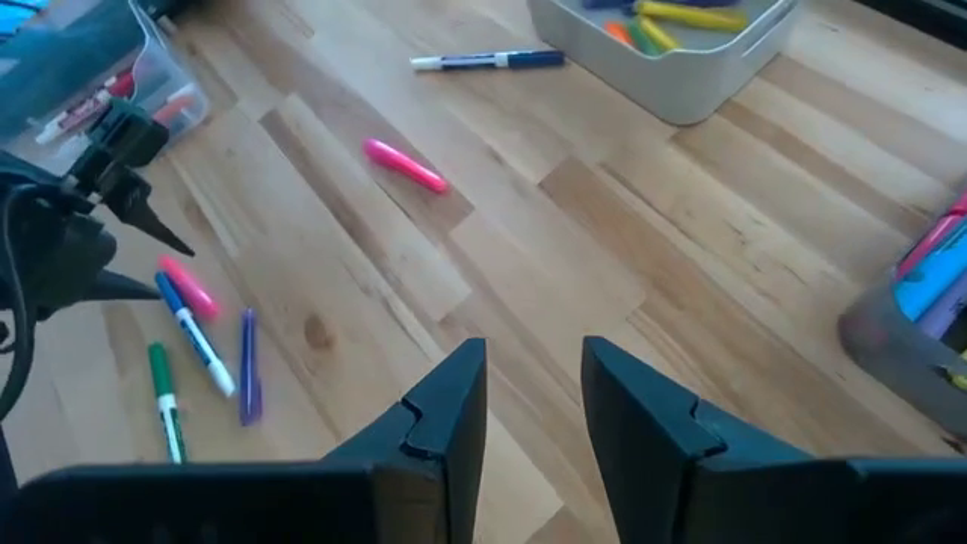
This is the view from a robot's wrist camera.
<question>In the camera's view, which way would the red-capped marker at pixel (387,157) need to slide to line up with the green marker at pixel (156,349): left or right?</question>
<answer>left</answer>
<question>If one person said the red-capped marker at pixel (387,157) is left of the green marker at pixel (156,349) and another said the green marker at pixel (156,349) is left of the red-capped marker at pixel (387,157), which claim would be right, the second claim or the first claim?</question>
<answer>the second claim</answer>
